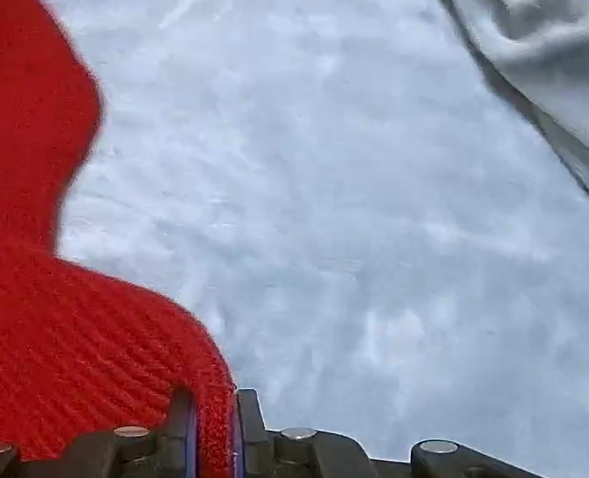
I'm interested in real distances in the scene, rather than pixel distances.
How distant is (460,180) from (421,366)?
4.04 inches

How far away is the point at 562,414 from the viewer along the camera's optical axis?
0.24 m

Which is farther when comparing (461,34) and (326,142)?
(461,34)

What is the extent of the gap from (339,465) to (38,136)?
0.27 meters

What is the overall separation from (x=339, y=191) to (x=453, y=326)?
8.7 cm

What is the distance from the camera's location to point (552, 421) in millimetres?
241

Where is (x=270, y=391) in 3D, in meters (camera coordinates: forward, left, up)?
(0.250, 0.009, -0.062)

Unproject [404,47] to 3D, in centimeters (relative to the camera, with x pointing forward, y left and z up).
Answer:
(36.5, -6.8, 11.6)

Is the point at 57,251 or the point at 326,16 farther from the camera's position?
the point at 326,16

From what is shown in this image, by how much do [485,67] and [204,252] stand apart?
20.3 cm

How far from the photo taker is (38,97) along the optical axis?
31.1cm

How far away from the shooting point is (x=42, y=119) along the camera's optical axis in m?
0.31

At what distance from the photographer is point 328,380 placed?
0.25m

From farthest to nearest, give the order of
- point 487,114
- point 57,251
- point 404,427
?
1. point 487,114
2. point 57,251
3. point 404,427

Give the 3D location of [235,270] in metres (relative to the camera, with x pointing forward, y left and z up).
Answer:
(0.281, 0.026, -0.014)

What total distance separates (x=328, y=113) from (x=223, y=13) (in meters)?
0.11

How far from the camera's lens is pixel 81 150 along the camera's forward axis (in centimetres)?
31.5

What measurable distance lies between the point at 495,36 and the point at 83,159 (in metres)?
0.23

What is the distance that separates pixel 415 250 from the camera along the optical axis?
28.6cm

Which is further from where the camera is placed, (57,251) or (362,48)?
(362,48)

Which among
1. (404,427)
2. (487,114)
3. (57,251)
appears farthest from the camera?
(487,114)

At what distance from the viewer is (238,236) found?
290mm

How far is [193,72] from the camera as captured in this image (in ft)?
1.16
